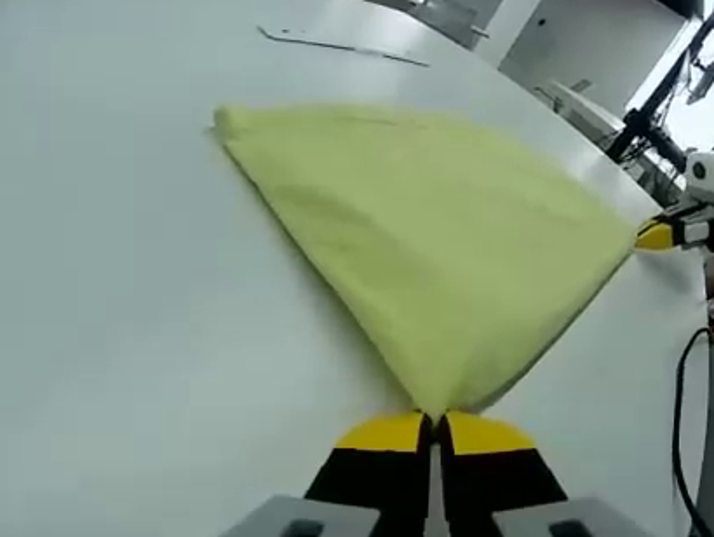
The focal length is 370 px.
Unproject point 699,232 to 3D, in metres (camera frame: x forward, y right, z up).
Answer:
(0.277, 0.377, 0.039)

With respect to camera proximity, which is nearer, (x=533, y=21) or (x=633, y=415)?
(x=633, y=415)

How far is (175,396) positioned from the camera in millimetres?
102

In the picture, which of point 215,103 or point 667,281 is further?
point 667,281

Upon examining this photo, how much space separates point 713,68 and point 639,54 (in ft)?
10.638

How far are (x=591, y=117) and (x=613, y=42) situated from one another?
2.965 m

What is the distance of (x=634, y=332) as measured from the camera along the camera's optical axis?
0.705ft

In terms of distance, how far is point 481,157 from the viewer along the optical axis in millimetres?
299

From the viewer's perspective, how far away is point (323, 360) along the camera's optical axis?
0.130 metres

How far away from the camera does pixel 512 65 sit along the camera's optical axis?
13.668 feet

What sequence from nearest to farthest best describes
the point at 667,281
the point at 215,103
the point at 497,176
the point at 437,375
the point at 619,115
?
the point at 437,375 → the point at 215,103 → the point at 497,176 → the point at 667,281 → the point at 619,115

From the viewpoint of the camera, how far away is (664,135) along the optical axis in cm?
65.3

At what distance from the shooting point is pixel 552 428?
13.7 cm

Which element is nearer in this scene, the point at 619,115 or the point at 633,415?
the point at 633,415

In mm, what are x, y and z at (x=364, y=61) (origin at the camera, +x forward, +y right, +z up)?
(406, 0, 254)

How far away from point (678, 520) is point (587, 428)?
9.5 centimetres

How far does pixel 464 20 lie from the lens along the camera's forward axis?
7.631 feet

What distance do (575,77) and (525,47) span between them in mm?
835

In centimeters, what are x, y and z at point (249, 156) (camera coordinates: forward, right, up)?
(19.2, -6.1, 6.1)

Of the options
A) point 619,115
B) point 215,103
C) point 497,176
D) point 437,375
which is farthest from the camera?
point 619,115

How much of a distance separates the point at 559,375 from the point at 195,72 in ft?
1.075

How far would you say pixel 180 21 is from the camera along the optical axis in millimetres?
323

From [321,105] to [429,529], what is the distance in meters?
0.275
